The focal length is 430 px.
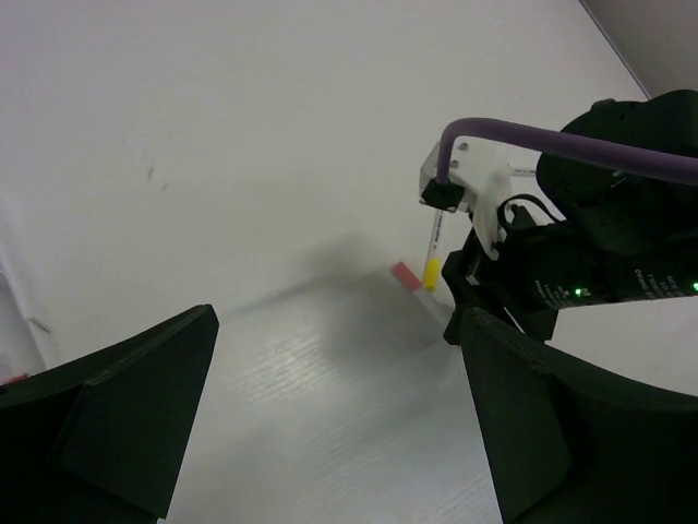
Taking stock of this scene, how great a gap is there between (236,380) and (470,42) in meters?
0.529

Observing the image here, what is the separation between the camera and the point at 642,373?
0.465 m

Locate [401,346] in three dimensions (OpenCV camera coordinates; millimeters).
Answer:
(43, 75, 380)

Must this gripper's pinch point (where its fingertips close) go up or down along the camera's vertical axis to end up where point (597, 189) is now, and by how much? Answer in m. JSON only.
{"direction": "up", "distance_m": 0.051}

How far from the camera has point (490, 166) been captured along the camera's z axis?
0.888 ft

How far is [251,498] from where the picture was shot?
29.9 cm

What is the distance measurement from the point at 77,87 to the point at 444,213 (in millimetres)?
357

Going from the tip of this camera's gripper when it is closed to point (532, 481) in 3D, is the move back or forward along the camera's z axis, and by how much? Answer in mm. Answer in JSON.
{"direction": "back", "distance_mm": 59}

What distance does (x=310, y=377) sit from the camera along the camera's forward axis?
343 mm

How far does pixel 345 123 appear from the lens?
1.483ft

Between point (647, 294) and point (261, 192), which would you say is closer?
point (647, 294)

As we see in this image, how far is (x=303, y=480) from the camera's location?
0.314 metres

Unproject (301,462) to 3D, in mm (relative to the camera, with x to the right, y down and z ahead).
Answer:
(-39, 149, 318)

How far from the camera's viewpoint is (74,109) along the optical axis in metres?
0.359

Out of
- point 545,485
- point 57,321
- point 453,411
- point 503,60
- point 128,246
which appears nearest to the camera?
point 545,485

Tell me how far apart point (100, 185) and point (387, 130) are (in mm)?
285

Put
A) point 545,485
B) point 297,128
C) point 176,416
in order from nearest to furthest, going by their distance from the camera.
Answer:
point 545,485, point 176,416, point 297,128

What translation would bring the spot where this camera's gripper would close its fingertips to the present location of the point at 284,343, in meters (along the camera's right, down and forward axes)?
(-0.049, 0.047, 0.197)

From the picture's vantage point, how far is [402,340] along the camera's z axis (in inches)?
15.08

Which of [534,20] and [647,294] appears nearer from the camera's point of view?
[647,294]

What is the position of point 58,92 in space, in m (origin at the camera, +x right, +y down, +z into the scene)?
(-0.251, -0.145, 0.360)

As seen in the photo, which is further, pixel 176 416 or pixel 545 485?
pixel 176 416

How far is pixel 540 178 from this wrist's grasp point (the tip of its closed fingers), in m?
0.134

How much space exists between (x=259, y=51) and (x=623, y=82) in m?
0.582

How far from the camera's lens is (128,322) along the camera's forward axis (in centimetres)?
31.3

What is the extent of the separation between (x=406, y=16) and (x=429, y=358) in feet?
1.444

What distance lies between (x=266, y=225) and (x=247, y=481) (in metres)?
0.204
